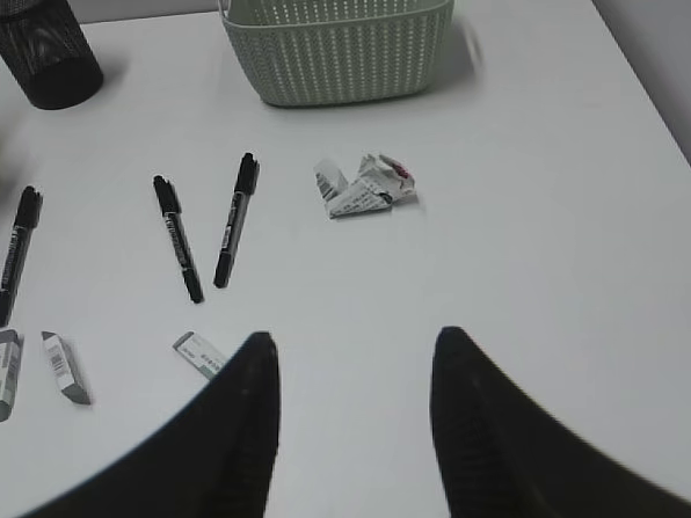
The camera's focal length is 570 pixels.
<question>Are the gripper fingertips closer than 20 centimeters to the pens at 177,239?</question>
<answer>No</answer>
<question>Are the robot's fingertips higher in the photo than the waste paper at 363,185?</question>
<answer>No</answer>
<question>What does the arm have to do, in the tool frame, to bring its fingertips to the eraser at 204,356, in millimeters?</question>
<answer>95 millimeters left, 136 millimeters down, 210 millimeters forward</answer>
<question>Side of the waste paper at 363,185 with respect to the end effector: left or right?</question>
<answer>Right</answer>
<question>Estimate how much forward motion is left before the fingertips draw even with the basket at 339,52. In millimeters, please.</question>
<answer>406 millimeters</answer>
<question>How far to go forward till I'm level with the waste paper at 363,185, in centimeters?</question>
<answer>32.1 centimeters</answer>
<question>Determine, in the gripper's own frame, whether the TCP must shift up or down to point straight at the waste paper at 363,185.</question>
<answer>Down</answer>
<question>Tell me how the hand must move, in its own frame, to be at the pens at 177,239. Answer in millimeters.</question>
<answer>131 millimeters left, 94 millimeters down, 304 millimeters forward</answer>
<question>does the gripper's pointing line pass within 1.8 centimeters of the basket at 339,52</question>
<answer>No</answer>
